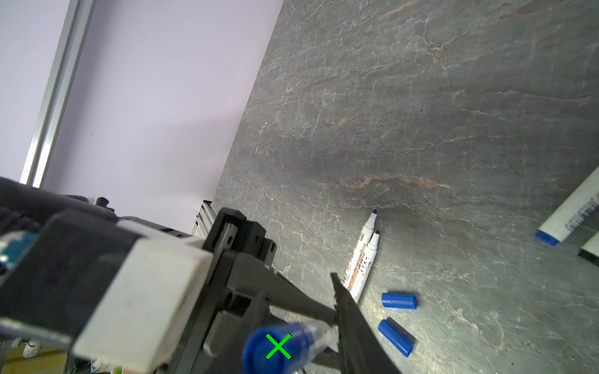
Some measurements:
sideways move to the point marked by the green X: 0.7 cm left.
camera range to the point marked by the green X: 6.7 cm.
